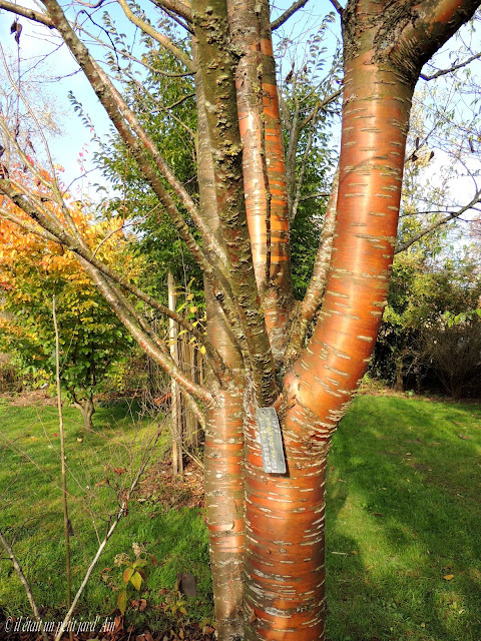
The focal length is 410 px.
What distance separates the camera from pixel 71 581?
118 inches

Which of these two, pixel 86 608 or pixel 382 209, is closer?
pixel 382 209

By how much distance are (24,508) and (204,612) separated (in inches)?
93.1

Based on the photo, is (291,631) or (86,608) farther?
(86,608)

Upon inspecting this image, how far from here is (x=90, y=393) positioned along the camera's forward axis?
21.0 feet

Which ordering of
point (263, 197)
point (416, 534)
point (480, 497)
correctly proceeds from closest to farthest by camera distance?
point (263, 197)
point (416, 534)
point (480, 497)

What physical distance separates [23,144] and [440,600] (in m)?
4.00

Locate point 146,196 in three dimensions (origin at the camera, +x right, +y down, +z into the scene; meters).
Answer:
(-1.27, -1.68, 5.54)

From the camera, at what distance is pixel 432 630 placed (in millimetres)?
2664

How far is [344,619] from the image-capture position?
8.91ft

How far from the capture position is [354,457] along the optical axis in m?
5.59

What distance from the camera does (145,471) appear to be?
4816 mm

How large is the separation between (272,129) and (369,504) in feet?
13.2

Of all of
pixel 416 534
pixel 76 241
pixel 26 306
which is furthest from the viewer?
pixel 26 306

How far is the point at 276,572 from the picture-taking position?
4.11 feet

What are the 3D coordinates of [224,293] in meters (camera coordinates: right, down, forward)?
(-0.05, -0.08, 1.26)

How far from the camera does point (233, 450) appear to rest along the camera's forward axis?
1604 mm

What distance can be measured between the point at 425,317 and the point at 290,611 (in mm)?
9228

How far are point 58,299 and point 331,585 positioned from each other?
4889 mm

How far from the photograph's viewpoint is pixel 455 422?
729cm

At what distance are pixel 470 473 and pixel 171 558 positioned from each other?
12.8 ft

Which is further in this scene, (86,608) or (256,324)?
(86,608)

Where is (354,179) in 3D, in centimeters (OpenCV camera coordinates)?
(30, -37, 109)
